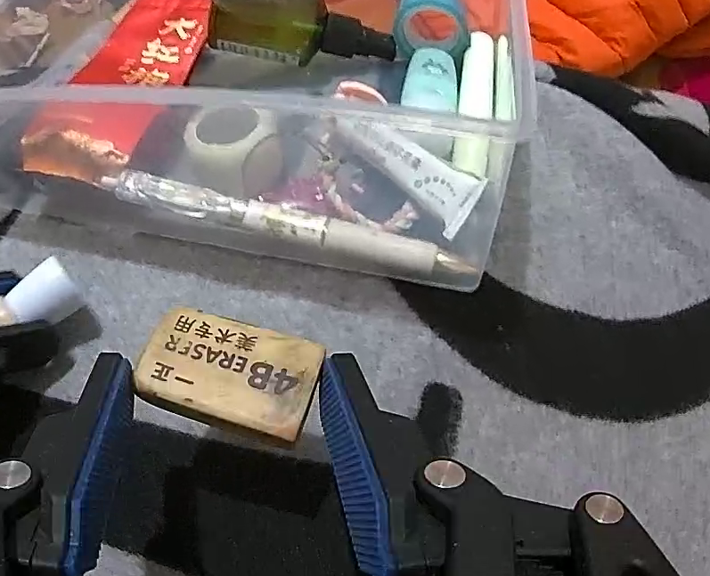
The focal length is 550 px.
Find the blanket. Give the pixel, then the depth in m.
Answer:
[589, 312], 0.180 m

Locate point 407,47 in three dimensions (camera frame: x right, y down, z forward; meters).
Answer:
(0.030, -0.117, 0.255)

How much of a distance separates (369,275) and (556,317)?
0.221 feet

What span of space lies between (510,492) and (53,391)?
15.1 centimetres

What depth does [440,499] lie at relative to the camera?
0.079 metres

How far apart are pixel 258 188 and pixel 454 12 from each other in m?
0.145

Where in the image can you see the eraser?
(230,375)

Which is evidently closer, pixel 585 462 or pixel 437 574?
pixel 437 574

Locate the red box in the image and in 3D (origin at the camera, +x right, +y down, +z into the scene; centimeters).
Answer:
(157,50), at (-9.1, -11.4, 23.4)

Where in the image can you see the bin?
[491,214]

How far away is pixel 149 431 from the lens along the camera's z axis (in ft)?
0.521

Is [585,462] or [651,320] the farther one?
[651,320]

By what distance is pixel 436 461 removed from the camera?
8.7 cm

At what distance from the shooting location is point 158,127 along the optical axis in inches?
6.04

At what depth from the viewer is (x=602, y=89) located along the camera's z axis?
0.741ft

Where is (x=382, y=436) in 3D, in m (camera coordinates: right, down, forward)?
(0.006, 0.026, 0.095)

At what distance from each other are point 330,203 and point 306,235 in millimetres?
20

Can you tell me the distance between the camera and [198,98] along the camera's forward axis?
141 mm

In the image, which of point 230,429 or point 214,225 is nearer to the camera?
point 230,429

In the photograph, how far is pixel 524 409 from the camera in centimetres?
16.2

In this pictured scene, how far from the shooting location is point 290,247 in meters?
0.189
